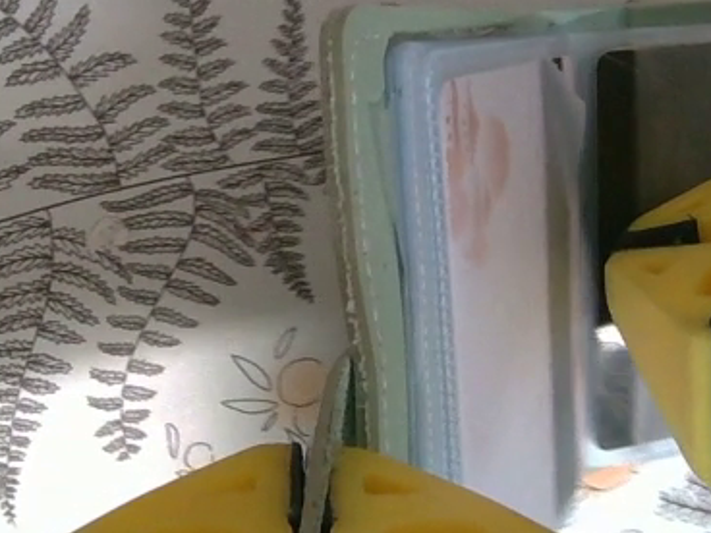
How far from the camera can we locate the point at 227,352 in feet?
0.472

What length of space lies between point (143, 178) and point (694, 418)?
10.0 cm

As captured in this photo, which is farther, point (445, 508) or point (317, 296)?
point (317, 296)

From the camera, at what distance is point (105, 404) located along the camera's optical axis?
13.7 cm

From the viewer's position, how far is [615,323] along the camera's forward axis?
0.502 feet

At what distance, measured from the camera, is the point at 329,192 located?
0.145 metres

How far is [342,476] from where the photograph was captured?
0.083 metres

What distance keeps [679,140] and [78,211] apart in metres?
0.126

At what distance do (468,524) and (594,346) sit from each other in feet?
0.343

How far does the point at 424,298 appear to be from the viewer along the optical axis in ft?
0.351

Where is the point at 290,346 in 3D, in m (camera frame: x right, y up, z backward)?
(-0.013, -0.016, -0.149)

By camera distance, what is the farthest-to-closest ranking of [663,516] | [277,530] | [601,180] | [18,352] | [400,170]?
[663,516], [601,180], [18,352], [400,170], [277,530]

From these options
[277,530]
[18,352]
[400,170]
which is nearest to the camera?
[277,530]

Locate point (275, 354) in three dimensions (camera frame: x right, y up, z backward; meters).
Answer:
(-0.016, -0.017, -0.148)

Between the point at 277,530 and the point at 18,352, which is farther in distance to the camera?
the point at 18,352

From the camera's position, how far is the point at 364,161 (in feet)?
0.352

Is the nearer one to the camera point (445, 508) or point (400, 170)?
point (445, 508)

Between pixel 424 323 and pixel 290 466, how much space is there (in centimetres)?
3.1

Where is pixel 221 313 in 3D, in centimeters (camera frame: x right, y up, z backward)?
(-2.6, -0.9, -14.2)

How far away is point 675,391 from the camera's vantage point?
129 millimetres

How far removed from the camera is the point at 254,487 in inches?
3.16

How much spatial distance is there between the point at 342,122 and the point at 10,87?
0.058 meters

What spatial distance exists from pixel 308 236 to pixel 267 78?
0.031 meters
